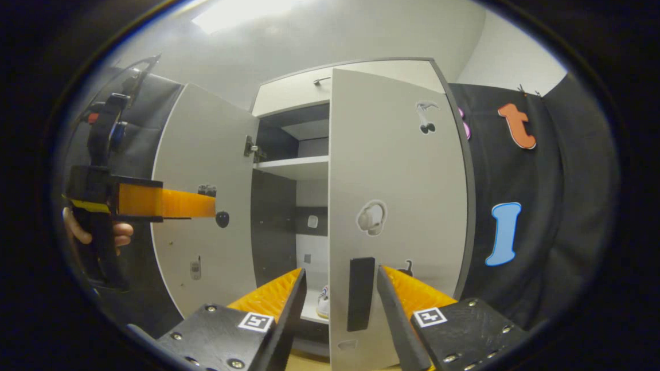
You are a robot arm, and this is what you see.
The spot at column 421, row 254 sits 0.227 meters from the camera.
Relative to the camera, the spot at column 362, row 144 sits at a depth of 0.235 meters.
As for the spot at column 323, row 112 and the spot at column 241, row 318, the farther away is the spot at column 323, row 112.
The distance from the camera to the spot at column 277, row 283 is 0.115 meters.
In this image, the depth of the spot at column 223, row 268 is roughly 0.319 meters.
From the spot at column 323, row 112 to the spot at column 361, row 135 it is 0.235 meters.
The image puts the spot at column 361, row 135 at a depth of 0.236 meters.
